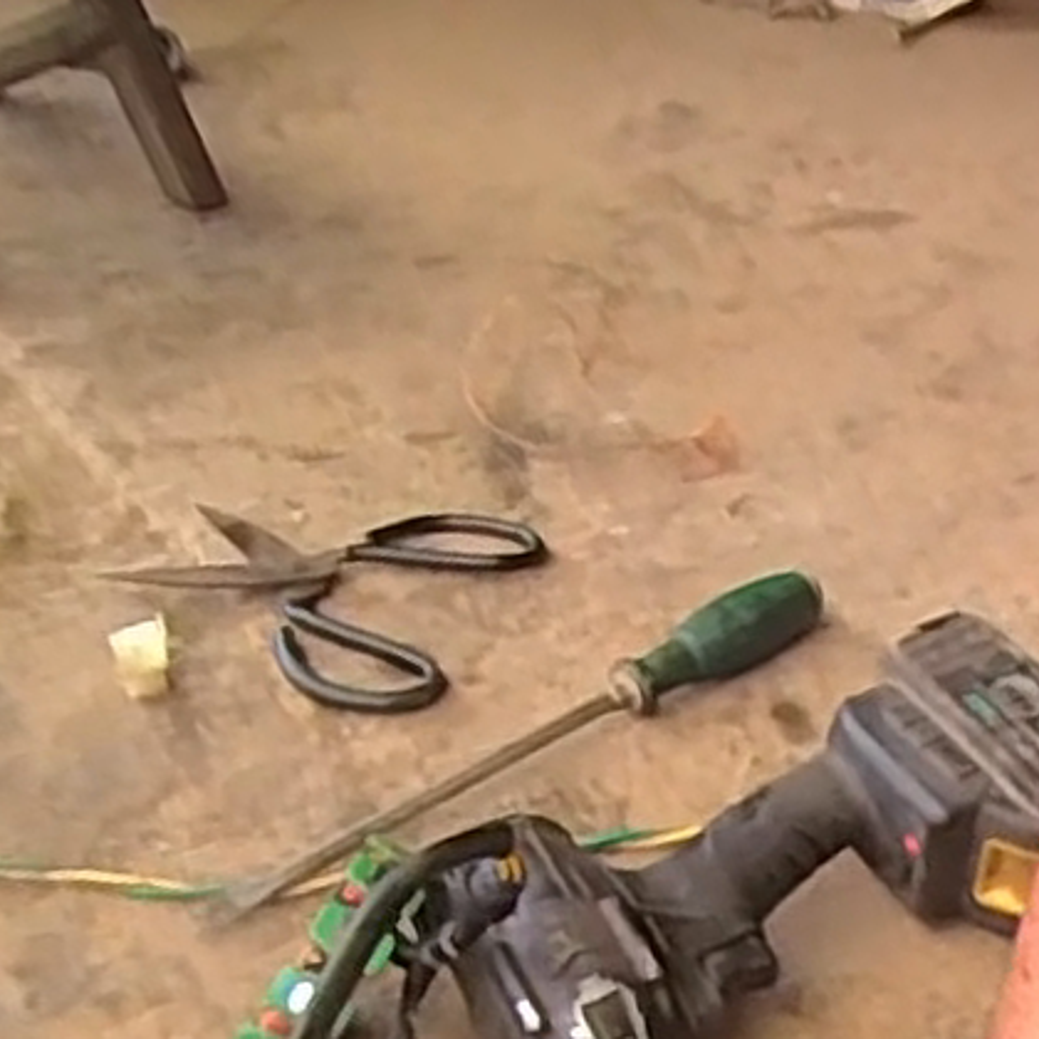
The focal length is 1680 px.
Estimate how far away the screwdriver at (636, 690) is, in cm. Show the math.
Edges: (225, 895), (823, 594)
Actual span across the line of sight ~ 28.3 cm
Span in pixels = sqrt((823 - 225)**2 + (895 - 594)**2) = 669 px
Distance from the camera = focal length * actual span / span in pixels = 1680 * 28.3 / 669 = 71.1 cm
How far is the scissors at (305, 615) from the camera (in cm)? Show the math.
Edges: (102, 576), (549, 551)
Actual span across the line of sight ~ 21.5 cm
Span in pixels = sqrt((549 - 102)**2 + (576 - 551)**2) = 448 px
Distance from the camera = focal length * actual span / span in pixels = 1680 * 21.5 / 448 = 80.6 cm
